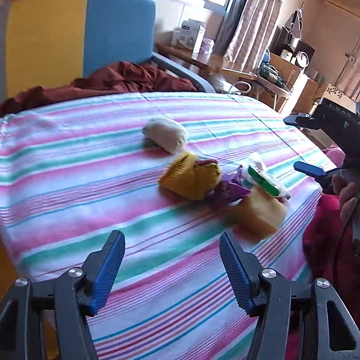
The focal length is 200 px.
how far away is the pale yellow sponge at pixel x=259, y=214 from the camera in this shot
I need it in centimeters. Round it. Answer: ~23 centimeters
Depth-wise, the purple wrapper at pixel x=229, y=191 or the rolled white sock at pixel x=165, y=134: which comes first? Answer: The purple wrapper
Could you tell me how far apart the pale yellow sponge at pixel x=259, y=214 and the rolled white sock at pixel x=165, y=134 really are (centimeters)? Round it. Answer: ~19 centimeters
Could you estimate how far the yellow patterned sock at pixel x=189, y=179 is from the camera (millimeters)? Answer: ~256 millimeters
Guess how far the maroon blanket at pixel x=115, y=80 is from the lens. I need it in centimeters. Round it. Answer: ~53 centimeters
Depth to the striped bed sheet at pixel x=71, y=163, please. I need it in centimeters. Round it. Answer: ~26 centimeters
